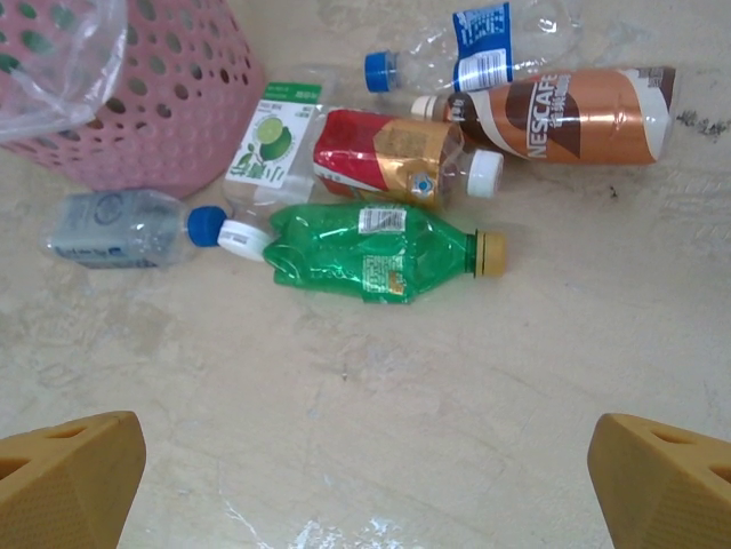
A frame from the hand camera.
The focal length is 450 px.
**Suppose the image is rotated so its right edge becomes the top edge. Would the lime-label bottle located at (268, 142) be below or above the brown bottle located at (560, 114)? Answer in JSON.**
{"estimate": "below"}

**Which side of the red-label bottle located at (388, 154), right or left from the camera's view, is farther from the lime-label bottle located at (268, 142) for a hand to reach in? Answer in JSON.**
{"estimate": "right"}

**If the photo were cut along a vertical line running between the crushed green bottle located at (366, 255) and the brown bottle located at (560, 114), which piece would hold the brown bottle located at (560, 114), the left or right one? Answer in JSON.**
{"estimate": "right"}

